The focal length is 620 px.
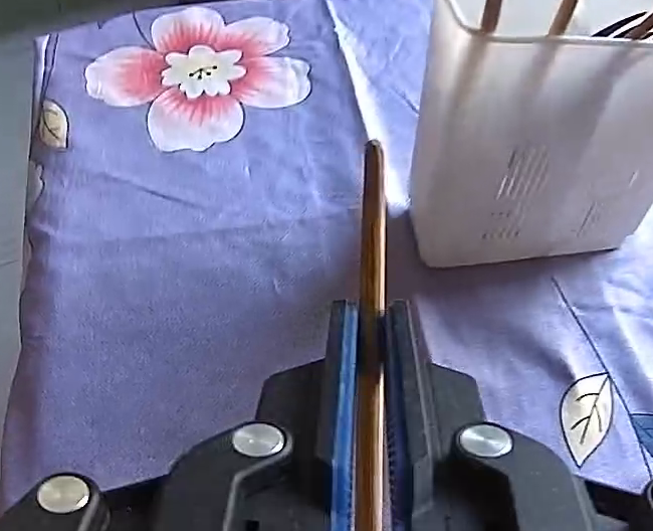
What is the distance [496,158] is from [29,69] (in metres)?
1.661

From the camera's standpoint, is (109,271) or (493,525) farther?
(109,271)

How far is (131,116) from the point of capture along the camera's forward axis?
409 millimetres

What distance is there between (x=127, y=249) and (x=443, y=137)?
0.627 feet

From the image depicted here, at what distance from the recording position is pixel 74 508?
7.3cm

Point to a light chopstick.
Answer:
(370, 416)

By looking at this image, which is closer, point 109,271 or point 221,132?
point 109,271

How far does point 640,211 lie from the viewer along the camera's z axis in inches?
12.49

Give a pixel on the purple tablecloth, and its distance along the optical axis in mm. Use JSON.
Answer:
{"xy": [192, 235], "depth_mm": 352}

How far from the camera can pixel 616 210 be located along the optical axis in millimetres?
312

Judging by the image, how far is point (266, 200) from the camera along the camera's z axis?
36.9cm

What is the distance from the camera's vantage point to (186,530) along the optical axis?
6.9 centimetres

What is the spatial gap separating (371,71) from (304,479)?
15.88 inches

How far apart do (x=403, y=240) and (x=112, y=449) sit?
19.5 centimetres

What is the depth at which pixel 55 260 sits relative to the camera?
33.7 cm

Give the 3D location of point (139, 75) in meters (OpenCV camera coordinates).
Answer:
(-0.143, -0.138, 0.435)

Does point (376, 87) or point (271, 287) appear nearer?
point (271, 287)

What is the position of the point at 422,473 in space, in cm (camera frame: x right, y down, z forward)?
(1.2, 2.8, 7.8)

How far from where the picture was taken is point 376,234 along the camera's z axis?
140mm

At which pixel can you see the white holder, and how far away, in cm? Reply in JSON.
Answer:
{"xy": [564, 135], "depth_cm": 25.6}
